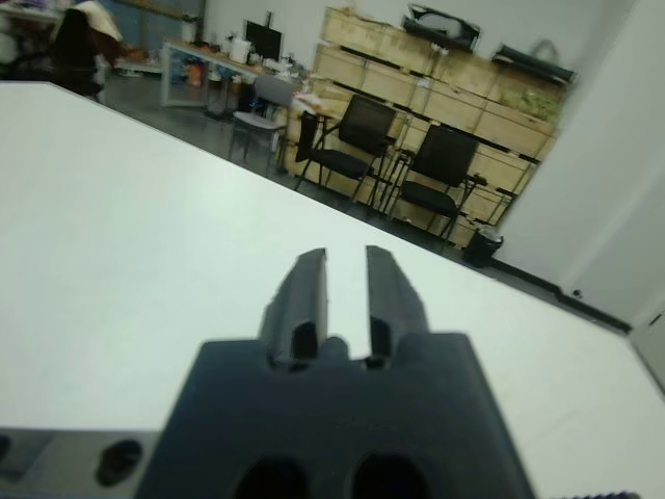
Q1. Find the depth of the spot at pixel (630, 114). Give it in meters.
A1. About 1.936 m

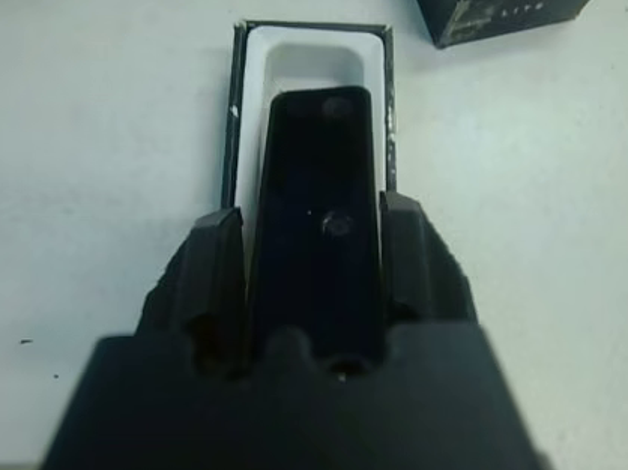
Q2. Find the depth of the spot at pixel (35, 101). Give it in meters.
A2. About 0.156 m

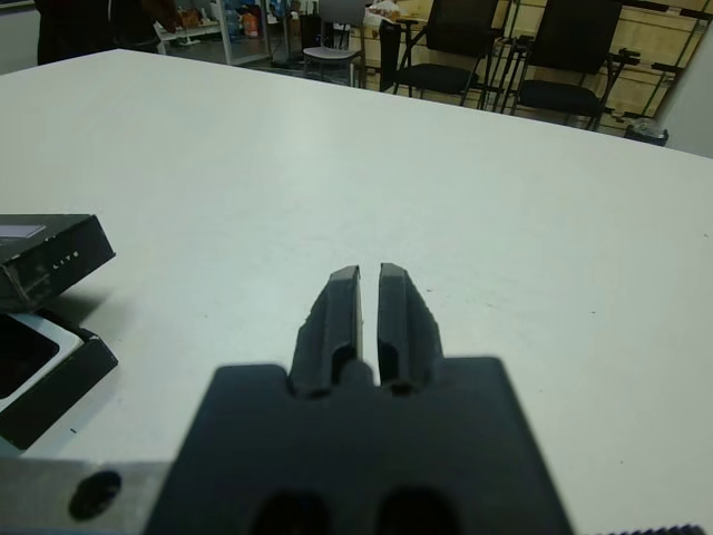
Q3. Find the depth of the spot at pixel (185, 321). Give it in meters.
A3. About 0.188 m

